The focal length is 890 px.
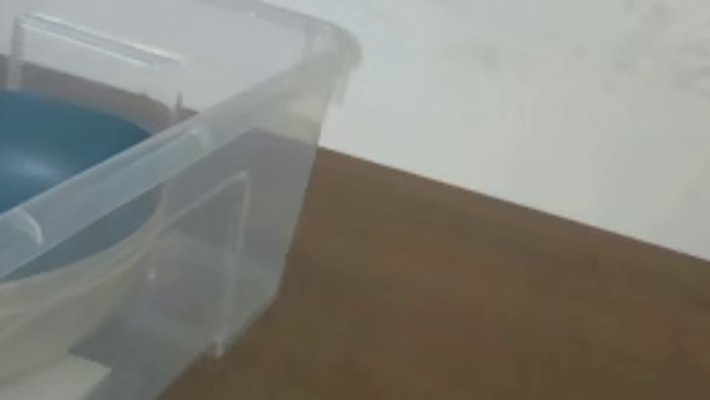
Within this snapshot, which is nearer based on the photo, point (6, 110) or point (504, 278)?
point (6, 110)

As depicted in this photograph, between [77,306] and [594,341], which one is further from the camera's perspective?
[594,341]

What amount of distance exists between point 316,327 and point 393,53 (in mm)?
254

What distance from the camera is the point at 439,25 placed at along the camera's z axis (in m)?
0.611

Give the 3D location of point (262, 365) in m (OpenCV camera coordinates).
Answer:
(-0.041, 0.076, 0.406)

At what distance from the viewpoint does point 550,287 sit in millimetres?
523

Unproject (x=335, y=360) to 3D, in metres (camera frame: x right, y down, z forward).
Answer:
(-0.008, 0.077, 0.419)

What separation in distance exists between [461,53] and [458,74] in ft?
0.050

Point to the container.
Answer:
(107, 156)

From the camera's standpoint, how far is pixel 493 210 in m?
0.609

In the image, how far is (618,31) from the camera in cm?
57.9

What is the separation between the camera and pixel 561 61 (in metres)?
0.595

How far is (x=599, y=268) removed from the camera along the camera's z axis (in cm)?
55.8

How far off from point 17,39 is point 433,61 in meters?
0.264

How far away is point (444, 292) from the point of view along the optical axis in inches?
19.44

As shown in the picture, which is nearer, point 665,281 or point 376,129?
point 665,281

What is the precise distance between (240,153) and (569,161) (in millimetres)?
327

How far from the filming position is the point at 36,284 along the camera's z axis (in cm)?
31.3
